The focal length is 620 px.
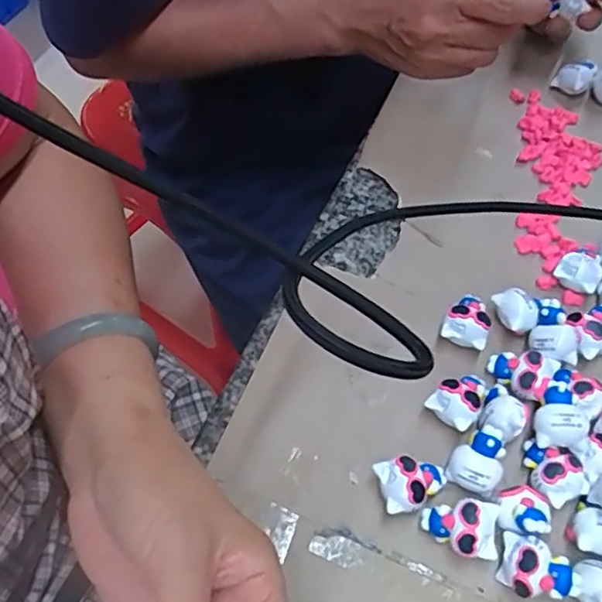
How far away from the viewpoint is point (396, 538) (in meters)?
0.300

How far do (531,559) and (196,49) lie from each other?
40.6 centimetres

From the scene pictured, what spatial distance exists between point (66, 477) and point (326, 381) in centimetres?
13.9

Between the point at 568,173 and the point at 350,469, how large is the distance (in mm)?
257

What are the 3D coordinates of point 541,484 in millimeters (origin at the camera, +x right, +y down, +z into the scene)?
(117, 90, 302)

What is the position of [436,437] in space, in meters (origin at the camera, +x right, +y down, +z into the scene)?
(0.070, 0.071, 0.320)

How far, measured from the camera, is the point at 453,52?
0.404 meters

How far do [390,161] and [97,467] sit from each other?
10.84 inches

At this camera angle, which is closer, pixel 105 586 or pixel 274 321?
pixel 105 586

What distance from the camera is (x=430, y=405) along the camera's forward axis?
0.324m

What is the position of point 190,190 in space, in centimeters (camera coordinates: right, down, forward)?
(-11.0, -11.0, 62.0)

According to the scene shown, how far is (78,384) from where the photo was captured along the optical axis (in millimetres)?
282

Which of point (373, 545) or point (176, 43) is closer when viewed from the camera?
point (373, 545)

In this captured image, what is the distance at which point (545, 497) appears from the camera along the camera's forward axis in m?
0.299

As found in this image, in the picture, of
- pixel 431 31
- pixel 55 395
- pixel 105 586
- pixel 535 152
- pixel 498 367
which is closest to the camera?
pixel 105 586

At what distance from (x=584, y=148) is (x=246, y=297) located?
1.040 feet

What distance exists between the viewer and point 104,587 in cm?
26.2

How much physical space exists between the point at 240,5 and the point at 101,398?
0.308m

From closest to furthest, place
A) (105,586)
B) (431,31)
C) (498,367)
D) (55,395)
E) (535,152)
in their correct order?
1. (105,586)
2. (55,395)
3. (498,367)
4. (431,31)
5. (535,152)

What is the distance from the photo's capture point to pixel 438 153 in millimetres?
434

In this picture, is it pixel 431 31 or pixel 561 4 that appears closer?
pixel 431 31

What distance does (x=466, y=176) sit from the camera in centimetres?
43.0

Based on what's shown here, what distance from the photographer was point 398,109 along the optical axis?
0.442 metres
